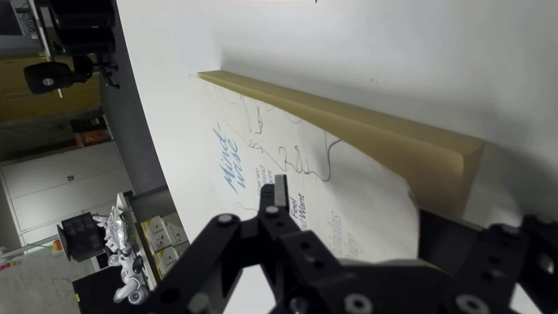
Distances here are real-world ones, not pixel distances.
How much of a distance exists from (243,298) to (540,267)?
39.5cm

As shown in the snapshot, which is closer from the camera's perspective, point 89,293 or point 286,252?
point 286,252

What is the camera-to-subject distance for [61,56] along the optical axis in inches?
169.79

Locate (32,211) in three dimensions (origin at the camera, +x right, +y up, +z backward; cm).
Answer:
(-424.6, -96.5, -522.7)

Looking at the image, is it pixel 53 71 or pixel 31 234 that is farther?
pixel 31 234

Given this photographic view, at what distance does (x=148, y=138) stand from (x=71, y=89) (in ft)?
8.62

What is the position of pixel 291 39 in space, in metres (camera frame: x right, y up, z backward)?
(0.011, 0.078, -0.199)

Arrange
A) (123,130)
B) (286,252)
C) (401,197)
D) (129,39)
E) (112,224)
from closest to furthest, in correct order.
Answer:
(286,252)
(401,197)
(129,39)
(112,224)
(123,130)

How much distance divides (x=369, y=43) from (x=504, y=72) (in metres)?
0.06

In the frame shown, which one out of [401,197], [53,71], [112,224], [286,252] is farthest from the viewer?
[53,71]

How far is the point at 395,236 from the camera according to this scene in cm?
15.0

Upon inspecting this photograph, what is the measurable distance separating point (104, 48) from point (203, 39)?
4.33 meters

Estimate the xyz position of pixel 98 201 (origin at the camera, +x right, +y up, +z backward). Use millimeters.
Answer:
(-3310, -846, -5605)

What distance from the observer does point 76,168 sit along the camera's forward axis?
5673 mm

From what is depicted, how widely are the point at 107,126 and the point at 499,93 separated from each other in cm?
694.9

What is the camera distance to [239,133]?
253mm

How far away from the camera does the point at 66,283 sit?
216.4cm

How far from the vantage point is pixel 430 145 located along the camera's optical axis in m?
0.13

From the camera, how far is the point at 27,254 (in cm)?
209.8

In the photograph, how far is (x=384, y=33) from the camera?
0.15m

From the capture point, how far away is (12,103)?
5.08 m

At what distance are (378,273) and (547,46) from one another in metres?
0.10

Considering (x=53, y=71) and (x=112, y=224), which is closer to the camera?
(x=112, y=224)
